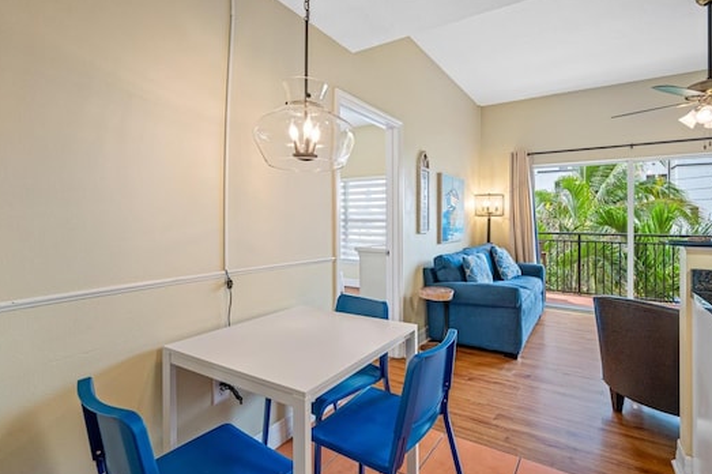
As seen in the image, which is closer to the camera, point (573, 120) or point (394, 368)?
point (394, 368)

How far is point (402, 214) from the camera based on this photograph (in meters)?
3.21

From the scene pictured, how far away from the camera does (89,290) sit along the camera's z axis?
1439 mm

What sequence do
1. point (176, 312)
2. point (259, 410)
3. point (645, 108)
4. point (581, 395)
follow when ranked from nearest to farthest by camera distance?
point (176, 312)
point (259, 410)
point (581, 395)
point (645, 108)

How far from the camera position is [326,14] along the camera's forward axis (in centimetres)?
209

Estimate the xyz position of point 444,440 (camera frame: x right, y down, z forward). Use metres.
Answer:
(0.53, 1.19, 2.11)

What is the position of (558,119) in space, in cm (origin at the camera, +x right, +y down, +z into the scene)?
(285, -166, 461)

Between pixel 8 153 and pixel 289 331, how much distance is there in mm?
1217

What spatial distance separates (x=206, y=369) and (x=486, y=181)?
4805 mm

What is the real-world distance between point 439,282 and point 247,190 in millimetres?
2329

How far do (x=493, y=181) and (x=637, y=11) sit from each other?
2761 mm

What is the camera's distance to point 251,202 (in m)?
1.98

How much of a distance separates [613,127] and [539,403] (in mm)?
3772

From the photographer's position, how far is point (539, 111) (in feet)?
15.6

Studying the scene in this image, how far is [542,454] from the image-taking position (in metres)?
1.95

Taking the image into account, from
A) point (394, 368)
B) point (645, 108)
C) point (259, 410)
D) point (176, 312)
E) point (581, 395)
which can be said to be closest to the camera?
point (176, 312)

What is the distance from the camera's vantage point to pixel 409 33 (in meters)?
2.27

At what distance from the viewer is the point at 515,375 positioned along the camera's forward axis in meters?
2.88

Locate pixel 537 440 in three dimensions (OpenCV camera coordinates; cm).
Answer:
(108, 119, 206)

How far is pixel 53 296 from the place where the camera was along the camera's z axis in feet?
4.45

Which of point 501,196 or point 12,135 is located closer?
point 12,135

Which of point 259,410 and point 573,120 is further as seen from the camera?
point 573,120

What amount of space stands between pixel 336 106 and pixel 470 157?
3.04 metres
